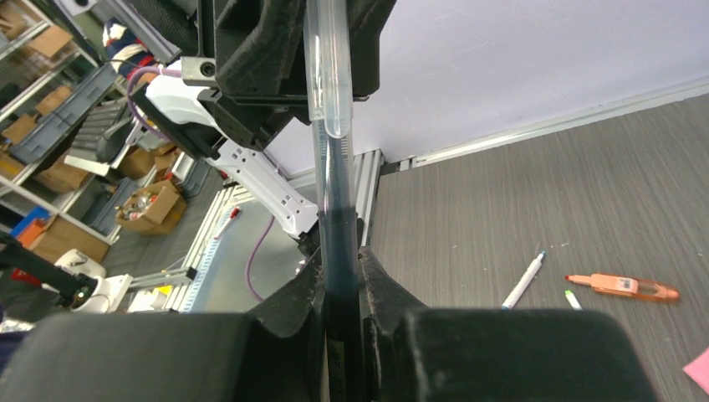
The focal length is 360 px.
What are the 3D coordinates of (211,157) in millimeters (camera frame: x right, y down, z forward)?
(-196, -69, 513)

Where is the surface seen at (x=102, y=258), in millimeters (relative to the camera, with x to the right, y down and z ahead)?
(-2290, 488, 3313)

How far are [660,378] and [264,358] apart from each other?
526mm

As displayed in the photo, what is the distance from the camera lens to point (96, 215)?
11.686 feet

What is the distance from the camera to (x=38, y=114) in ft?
10.283

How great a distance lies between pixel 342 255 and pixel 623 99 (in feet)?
2.650

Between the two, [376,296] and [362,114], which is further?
[362,114]

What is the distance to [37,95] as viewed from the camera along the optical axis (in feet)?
10.576

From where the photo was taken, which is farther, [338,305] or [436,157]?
[436,157]

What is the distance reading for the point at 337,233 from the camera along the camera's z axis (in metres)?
0.091

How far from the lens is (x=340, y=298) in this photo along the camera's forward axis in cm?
9.5

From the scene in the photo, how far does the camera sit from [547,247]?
54.6 centimetres

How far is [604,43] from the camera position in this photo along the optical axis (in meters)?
0.615

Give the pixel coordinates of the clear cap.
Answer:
(328, 75)

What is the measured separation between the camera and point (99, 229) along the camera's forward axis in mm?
3464

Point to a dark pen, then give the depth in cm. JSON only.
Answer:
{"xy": [337, 210], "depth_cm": 8.9}

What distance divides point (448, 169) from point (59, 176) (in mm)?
3691

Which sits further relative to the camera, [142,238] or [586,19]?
[142,238]

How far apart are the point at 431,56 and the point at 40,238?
139.58 inches
